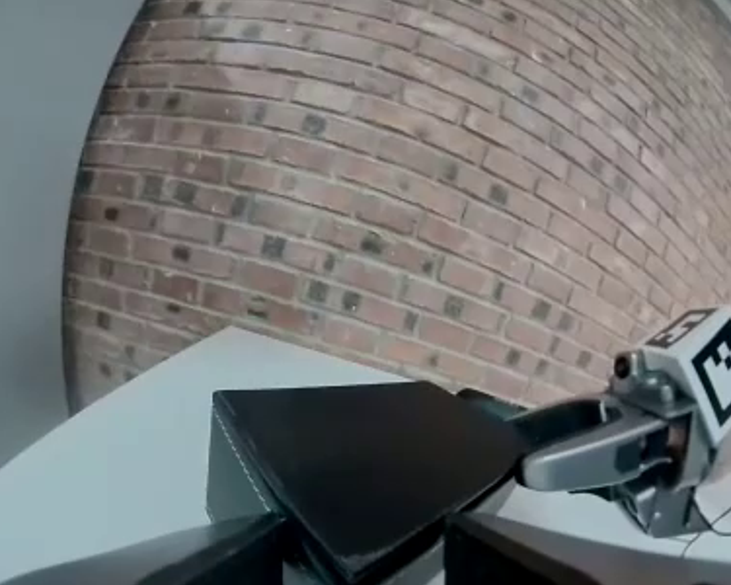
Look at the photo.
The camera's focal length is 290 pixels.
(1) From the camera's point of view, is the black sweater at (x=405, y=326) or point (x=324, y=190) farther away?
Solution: No black sweater in this image
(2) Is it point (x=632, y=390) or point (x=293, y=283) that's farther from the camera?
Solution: point (x=293, y=283)
